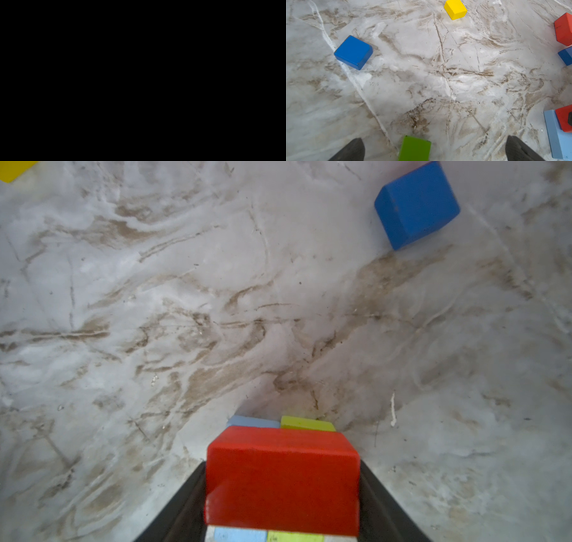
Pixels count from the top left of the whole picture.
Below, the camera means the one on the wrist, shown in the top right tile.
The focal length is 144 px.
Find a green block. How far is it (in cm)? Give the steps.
Position in the image: (413, 155)
Edges: (399, 152), (428, 159)
Span in pixels = sqrt((428 - 399)^2 + (159 - 152)^2) = 30 px
True span ≈ 3.0 cm
Distance = focal length * true span / span in pixels = 144 * 3.0 / 30 = 14.4 cm
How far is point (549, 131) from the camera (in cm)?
21.0
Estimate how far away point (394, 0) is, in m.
0.243
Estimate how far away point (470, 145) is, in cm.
17.6
